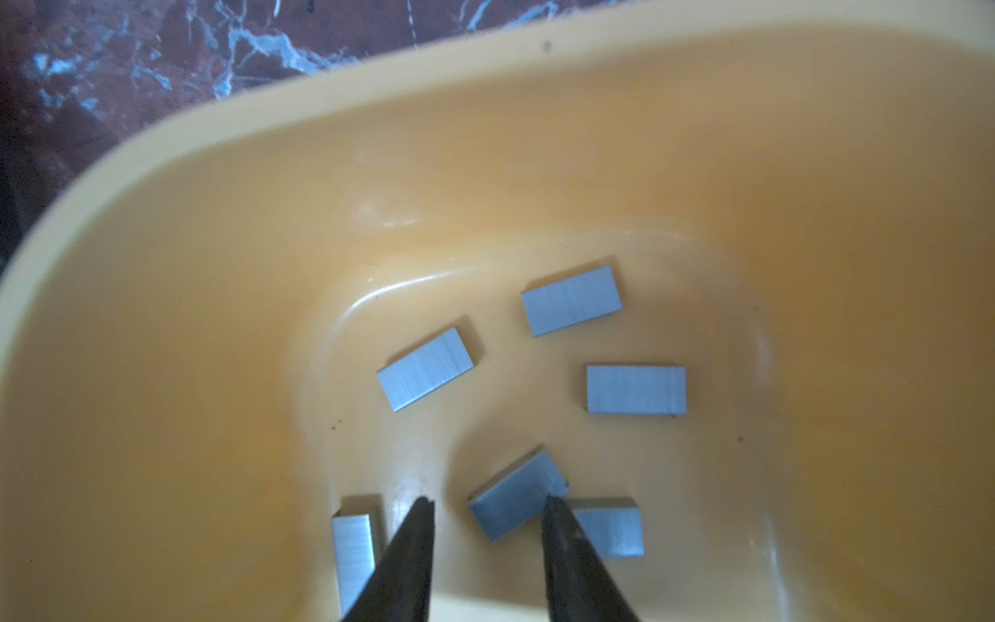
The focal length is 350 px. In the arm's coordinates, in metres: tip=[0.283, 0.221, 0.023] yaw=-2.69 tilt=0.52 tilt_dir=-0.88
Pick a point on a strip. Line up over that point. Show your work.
Strip: at (512, 495)
Where the gripper would land: (484, 500)
Offset right in the image ≈ 0.008 m
Offset up in the image ≈ 0.001 m
Image right, in the arm's axes = (cos(yaw), sin(yaw)) = (cos(-2.69), sin(-2.69)) = (-0.900, -0.436)
Image up, in the arm's axes = (-sin(yaw), cos(yaw)) = (0.436, -0.900)
Move = offset right * image right + offset up * image up = 0.008 * (-0.900, -0.436) + 0.001 * (0.436, -0.900) = (-0.007, -0.004) m
Target = tip + move = (0.283, 0.221) + (-0.007, -0.004) = (0.276, 0.217) m
Length of the move = sqrt((-0.007)^2 + (-0.004)^2) = 0.008 m
Already lined up (within 0.02 m)? 0.008 < 0.02, so yes
